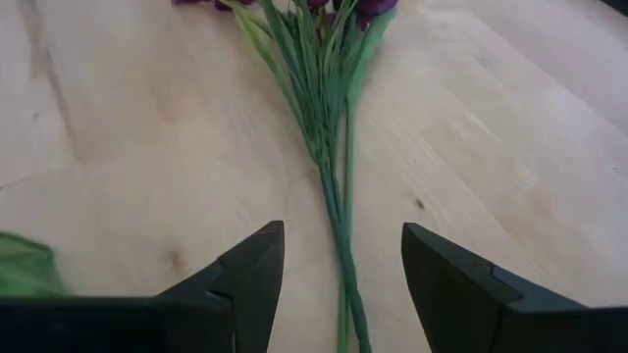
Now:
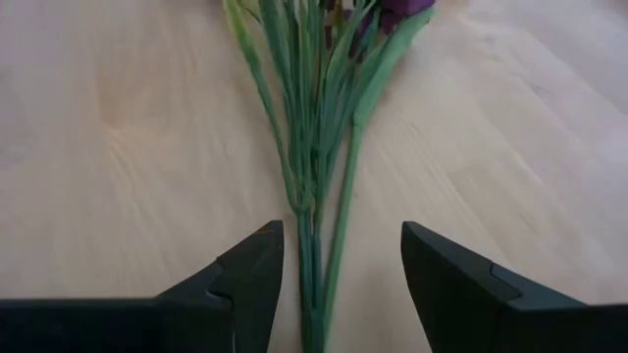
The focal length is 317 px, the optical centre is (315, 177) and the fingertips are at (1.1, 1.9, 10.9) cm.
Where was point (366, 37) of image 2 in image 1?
[348, 34]
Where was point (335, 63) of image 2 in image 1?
[328, 58]
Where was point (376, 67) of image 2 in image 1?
[358, 57]
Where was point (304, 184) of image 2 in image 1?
[321, 148]
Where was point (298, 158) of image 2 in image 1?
[316, 131]
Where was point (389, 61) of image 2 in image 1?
[367, 52]
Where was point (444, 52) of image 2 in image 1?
[410, 40]
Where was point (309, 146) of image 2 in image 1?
[321, 122]
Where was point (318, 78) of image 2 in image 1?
[318, 73]
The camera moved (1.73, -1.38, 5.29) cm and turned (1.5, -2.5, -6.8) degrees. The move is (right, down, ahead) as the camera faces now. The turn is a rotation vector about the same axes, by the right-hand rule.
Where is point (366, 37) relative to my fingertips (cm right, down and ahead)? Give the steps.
Same point in image 1: (348, 34)
Lens distortion: small
Without the rotation = (348, 34) rotated by (-1.5, 2.5, 6.8) degrees = (378, 49)
Disparity in x = 378 − 366 = 12 px
Pixels from centre = 378 − 315 = 63 px
Depth = (focal length × move right − pixels from centre × move ahead) ÷ disparity = (317 × 1.73 − 63 × 5.29) ÷ 12 = (548.41 − 333.27) ÷ 12 = 215.14 ÷ 12 = 17.9 cm
Right of the camera = (x − centre x) × depth ÷ focal length = (366 − 315) × 17.9 ÷ 317 = 2.9 cm
Down from the camera = (y − centre y) × depth ÷ focal length = (37 − 177) × 17.9 ÷ 317 = -7.9 cm
Offset = (right, down, depth) − fingertips = (2.9, -7.9, 17.9) − (1.1, 1.9, 10.9) = (1.8, -9.8, 7.0) cm
If I closed now, would that point be between the fingertips? no
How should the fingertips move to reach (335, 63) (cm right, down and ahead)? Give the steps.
Same point in image 1: (328, 58)
Lens distortion: small
Without the rotation = (328, 58) rotated by (-1.5, 2.5, 6.8) degrees = (355, 70)
Disparity in x = 355 − 335 = 20 px
Pixels from centre = 355 − 315 = 40 px
Depth = (focal length × move right − pixels from centre × move ahead) ÷ disparity = (317 × 1.73 − 40 × 5.29) ÷ 20 = (548.41 − 211.6) ÷ 20 = 336.81 ÷ 20 = 16.8 cm
Right of the camera = (x − centre x) × depth ÷ focal length = (335 − 315) × 16.8 ÷ 317 = 1.1 cm
Down from the camera = (y − centre y) × depth ÷ focal length = (63 − 177) × 16.8 ÷ 317 = -6.0 cm
Offset = (right, down, depth) − fingertips = (1.1, -6.0, 16.8) − (1.1, 1.9, 10.9) = (0.0, -7.9, 5.9) cm
If I closed now, would that point be between the fingertips? no
